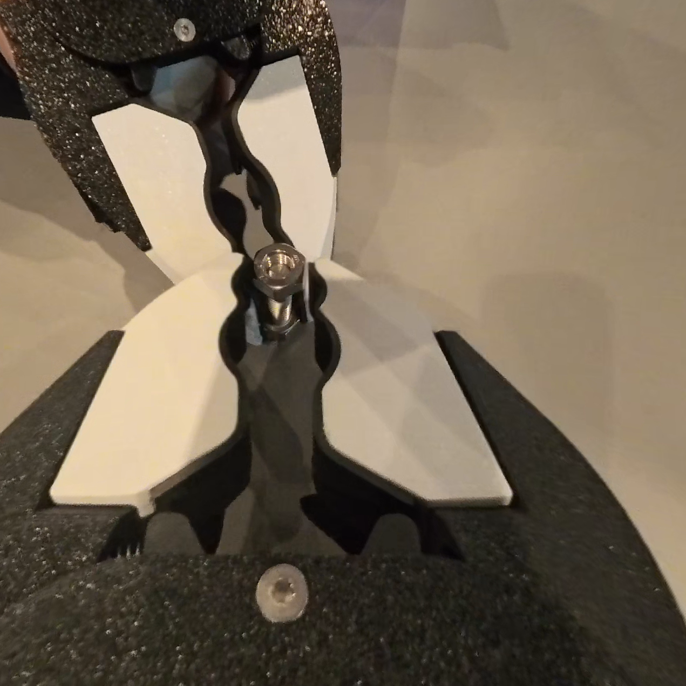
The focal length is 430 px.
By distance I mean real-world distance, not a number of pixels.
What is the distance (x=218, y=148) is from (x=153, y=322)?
14.4 cm

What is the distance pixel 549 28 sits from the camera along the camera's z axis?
10.86 inches

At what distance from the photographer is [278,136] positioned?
0.132 meters

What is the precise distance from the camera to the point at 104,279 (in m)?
0.168

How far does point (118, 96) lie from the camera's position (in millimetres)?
107

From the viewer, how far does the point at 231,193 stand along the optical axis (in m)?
0.193

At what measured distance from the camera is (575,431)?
0.599 ft

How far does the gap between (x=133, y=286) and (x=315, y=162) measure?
9.1cm

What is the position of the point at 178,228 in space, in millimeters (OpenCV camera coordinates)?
(-52, -37, 127)

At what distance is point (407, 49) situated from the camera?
0.815ft

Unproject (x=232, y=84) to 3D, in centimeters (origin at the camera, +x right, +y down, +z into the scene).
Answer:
(-4.3, -10.1, 15.1)

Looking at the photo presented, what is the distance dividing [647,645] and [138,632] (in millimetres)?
55

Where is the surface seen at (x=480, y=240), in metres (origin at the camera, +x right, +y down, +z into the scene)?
(0.061, -0.051, 0.207)

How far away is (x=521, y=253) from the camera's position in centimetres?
20.8

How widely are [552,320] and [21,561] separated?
0.646 ft

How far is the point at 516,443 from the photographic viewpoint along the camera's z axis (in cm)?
7.7
